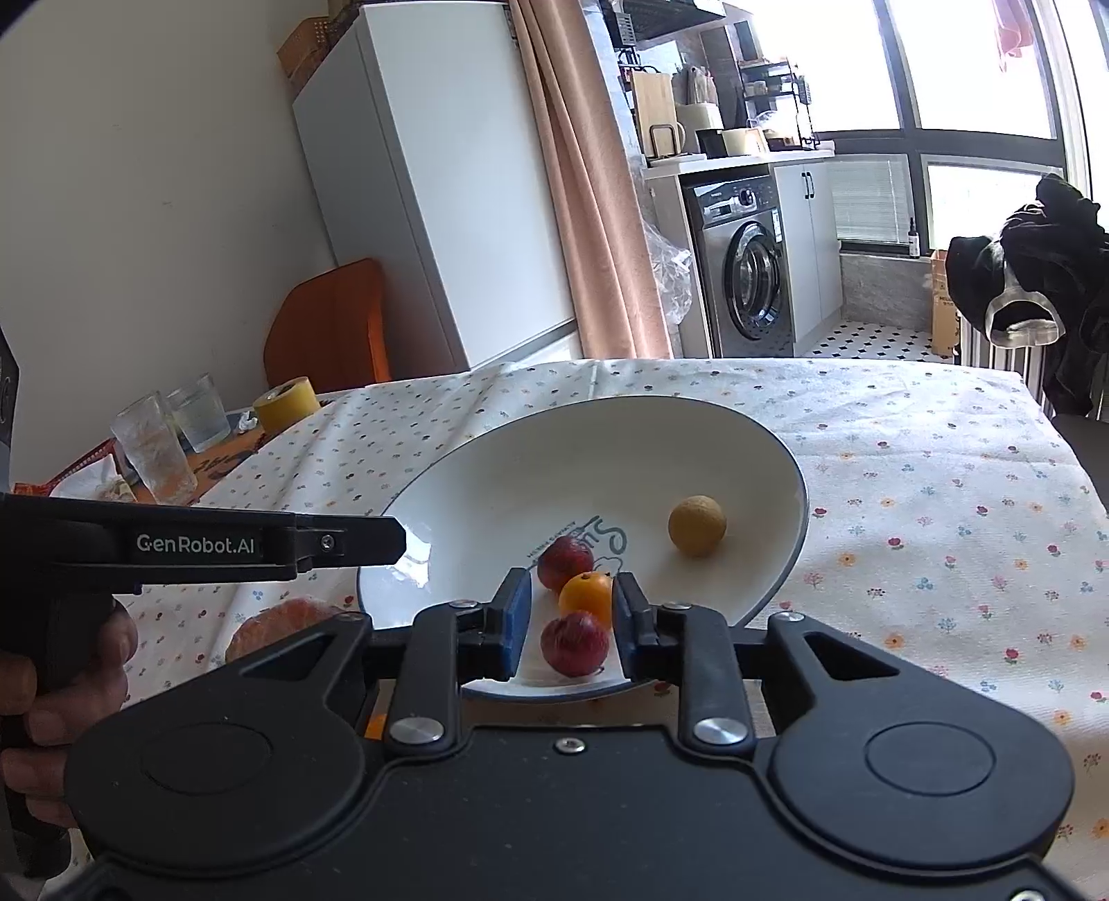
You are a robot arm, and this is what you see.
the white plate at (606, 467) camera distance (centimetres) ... 30
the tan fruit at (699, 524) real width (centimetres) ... 3
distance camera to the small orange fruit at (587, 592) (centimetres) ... 17
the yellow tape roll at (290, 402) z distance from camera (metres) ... 0.55
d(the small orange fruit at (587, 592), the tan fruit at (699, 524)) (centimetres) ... 7
